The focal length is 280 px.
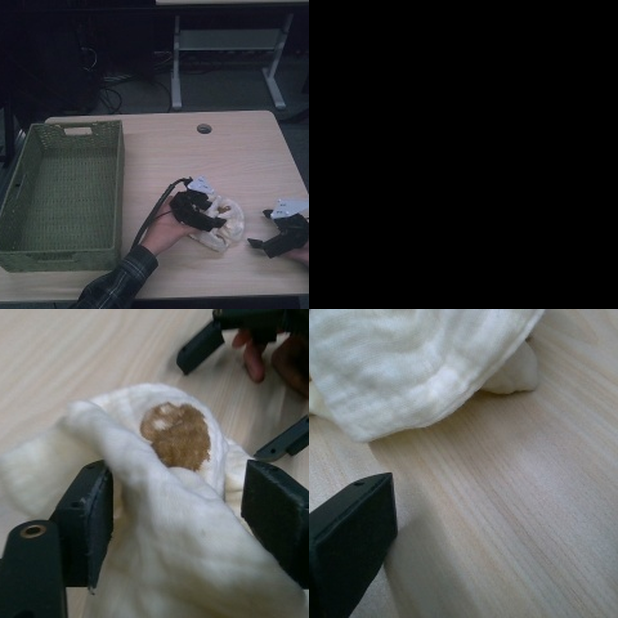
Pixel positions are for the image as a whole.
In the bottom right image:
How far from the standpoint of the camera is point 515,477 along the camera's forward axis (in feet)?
0.35

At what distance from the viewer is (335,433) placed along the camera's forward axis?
0.411 feet

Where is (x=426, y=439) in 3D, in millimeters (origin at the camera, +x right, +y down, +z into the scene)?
(-15, -10, 119)

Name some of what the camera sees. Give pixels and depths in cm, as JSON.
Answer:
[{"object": "cloth", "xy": [413, 361], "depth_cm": 9.0}]

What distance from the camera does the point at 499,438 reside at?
0.377 ft

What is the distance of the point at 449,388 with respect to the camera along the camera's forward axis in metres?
0.09

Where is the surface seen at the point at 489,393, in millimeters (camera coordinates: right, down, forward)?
(12, -32, 126)

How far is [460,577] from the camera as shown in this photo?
0.09m

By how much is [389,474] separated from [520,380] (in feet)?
0.23

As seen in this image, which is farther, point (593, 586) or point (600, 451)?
point (600, 451)

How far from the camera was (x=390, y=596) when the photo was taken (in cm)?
9.2

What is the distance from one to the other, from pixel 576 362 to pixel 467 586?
0.11 m

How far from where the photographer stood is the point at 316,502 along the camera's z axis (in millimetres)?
111

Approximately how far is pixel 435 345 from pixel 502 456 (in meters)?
0.05

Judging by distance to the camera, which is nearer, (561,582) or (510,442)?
(561,582)

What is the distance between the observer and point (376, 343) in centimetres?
8.8

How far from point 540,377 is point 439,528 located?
0.08 metres
